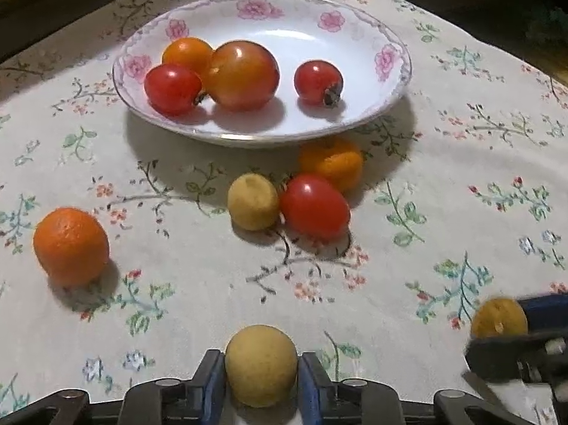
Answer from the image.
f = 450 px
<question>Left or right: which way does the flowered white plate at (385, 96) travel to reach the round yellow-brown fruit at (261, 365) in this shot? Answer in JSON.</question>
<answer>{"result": "left"}</answer>
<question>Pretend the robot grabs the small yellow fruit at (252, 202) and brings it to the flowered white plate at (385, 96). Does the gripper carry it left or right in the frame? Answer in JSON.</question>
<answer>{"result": "right"}</answer>
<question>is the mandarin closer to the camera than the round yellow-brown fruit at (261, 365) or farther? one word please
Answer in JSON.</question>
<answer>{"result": "farther"}</answer>
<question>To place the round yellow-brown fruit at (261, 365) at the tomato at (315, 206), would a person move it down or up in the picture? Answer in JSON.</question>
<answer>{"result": "up"}</answer>
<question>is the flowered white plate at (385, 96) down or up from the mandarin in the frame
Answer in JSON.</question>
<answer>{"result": "up"}</answer>
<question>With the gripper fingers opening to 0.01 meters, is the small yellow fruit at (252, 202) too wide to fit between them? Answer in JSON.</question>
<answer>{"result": true}</answer>
